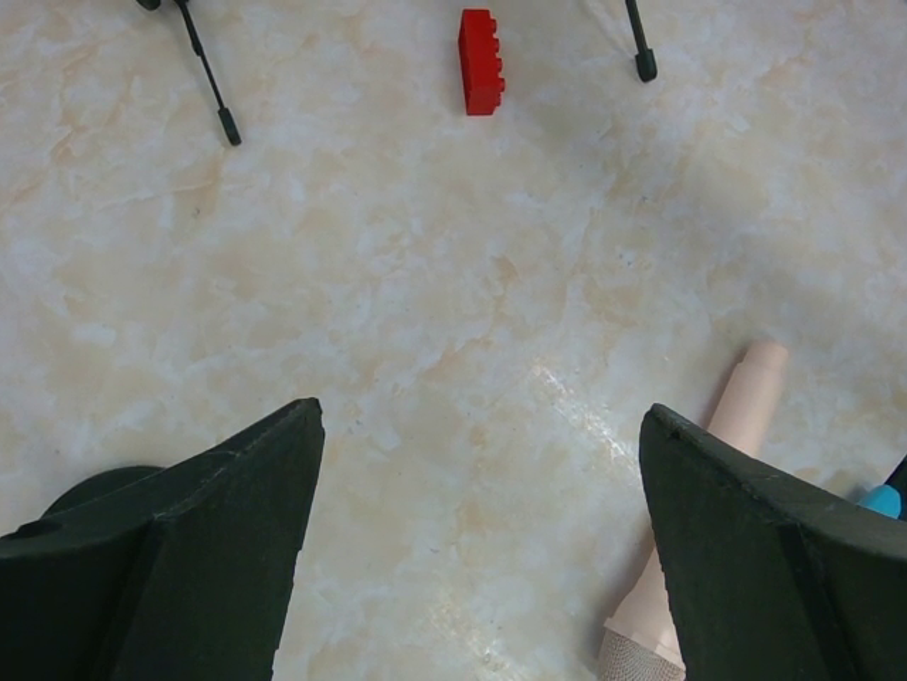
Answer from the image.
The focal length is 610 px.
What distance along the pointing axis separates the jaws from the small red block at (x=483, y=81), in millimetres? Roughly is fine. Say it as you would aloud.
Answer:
three hundred seventeen millimetres
